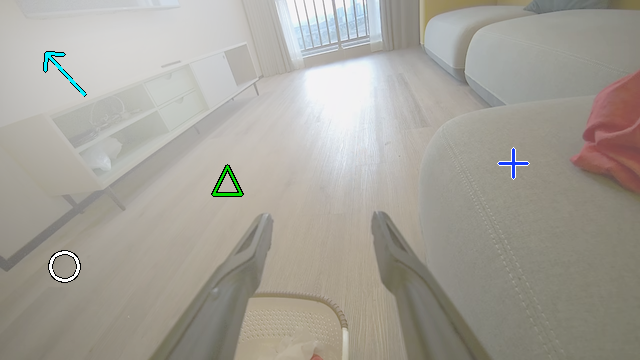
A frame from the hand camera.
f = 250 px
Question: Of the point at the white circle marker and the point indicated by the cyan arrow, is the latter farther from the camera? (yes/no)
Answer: Yes.

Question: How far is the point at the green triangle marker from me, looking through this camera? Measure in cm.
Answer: 120.4 centimeters.

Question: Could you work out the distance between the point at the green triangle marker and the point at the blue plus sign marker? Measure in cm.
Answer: 113.4 centimeters.

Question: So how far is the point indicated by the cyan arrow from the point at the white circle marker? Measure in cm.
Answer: 103.2 centimeters.

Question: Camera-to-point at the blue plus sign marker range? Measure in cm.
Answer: 29.7 centimeters.

